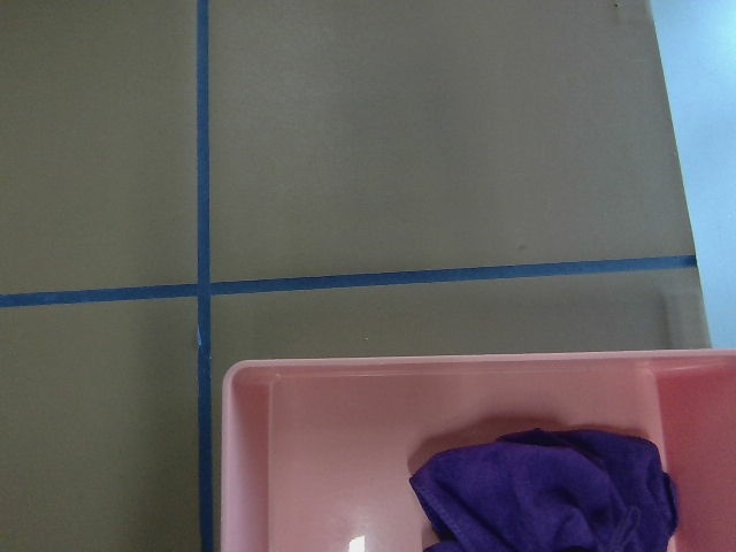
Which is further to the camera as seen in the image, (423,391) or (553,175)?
(553,175)

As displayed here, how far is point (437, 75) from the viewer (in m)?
0.461

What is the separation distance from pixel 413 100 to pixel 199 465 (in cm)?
34.2

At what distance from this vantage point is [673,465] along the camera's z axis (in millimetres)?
401

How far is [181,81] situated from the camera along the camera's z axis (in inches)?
17.95

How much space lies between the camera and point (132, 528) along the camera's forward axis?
0.395 m

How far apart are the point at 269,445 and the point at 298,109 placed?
0.903ft

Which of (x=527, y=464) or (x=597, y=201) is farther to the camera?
(x=597, y=201)

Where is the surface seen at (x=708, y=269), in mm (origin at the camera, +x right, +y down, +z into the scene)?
(280, -4, 438)

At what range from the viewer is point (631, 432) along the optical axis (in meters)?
0.411

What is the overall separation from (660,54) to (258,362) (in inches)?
17.30

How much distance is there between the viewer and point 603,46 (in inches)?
18.43

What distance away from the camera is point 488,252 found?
0.435 m

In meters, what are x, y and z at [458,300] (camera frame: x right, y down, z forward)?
(0.072, 0.021, 0.429)

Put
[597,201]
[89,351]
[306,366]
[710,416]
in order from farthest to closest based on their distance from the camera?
[597,201], [89,351], [710,416], [306,366]

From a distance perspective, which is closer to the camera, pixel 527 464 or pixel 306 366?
pixel 306 366

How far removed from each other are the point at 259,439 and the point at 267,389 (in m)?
0.041

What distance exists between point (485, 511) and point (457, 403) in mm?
79

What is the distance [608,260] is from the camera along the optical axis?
1.430ft

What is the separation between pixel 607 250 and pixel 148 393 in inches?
15.13

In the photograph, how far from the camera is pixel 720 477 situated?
13.91 inches

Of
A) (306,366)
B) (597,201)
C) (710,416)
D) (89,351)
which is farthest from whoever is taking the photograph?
(597,201)

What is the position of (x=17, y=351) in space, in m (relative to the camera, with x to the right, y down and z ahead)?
(-0.275, 0.060, 0.415)
